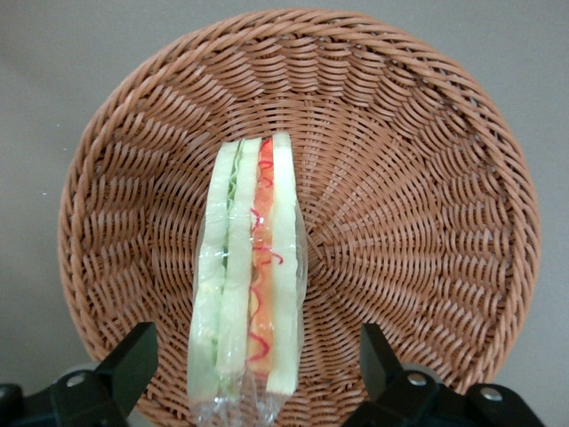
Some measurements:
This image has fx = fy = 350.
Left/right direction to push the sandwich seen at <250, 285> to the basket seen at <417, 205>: right.
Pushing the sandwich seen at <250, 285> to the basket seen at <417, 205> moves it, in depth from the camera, farther
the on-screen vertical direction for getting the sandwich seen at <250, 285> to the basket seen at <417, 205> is up
